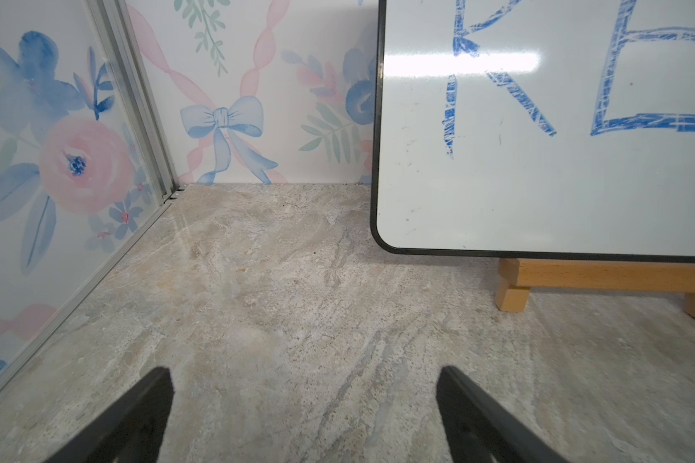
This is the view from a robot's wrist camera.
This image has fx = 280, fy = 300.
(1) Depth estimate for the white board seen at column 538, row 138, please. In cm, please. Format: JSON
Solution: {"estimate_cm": 21.8}
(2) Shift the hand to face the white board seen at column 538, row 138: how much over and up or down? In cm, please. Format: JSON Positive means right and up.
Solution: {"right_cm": 18.3, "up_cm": 4.3}
